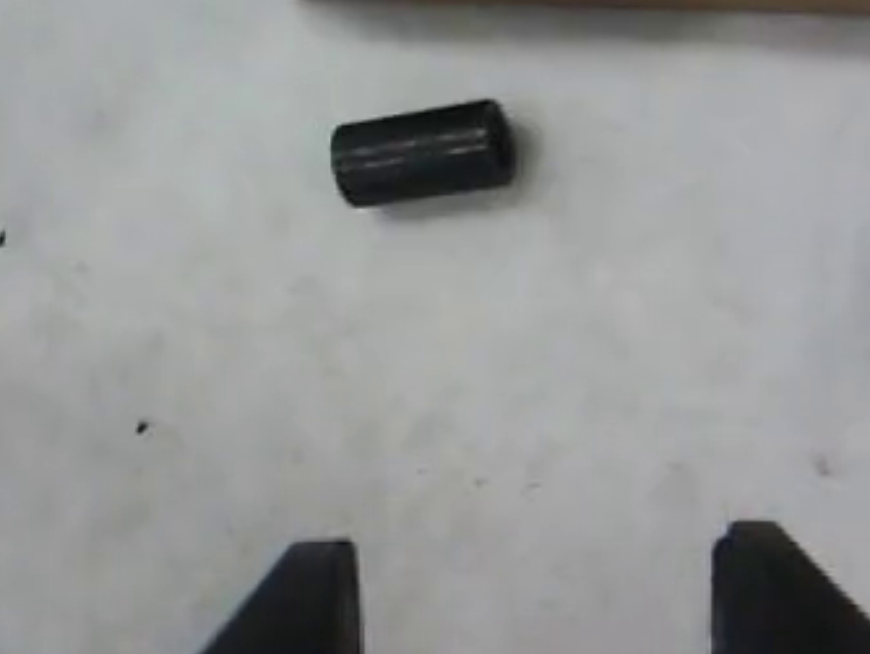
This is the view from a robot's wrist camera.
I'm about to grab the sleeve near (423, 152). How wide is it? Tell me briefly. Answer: It's about 1.7cm across.
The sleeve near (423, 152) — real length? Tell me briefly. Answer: Looks like 3.6cm.
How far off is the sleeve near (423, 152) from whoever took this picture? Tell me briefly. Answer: The camera is 25.1cm from the sleeve near (423, 152).
